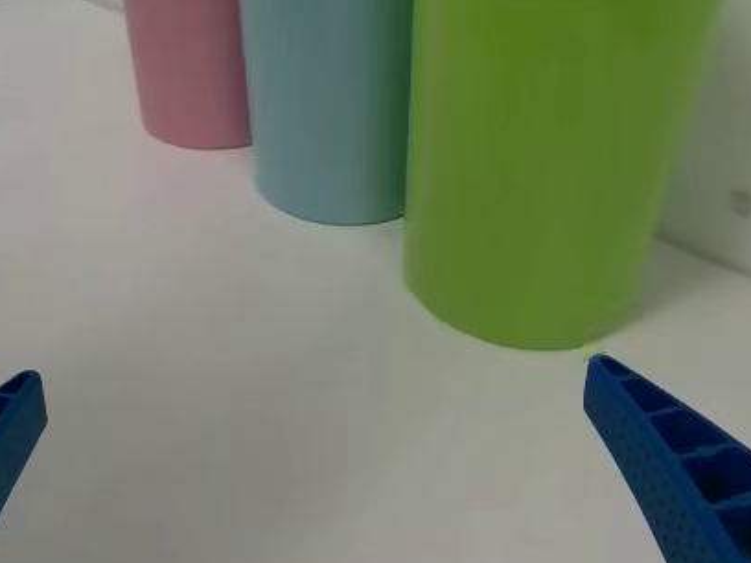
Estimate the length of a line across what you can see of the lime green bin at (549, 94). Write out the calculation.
True span ≈ 13.8 cm
Opposite edges: (411, 124), (679, 129)
Apparent span = √((679 − 411)² + (129 − 124)²) = 268 px
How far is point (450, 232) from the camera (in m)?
0.413
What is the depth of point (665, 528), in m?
0.108
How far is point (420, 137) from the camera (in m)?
0.411
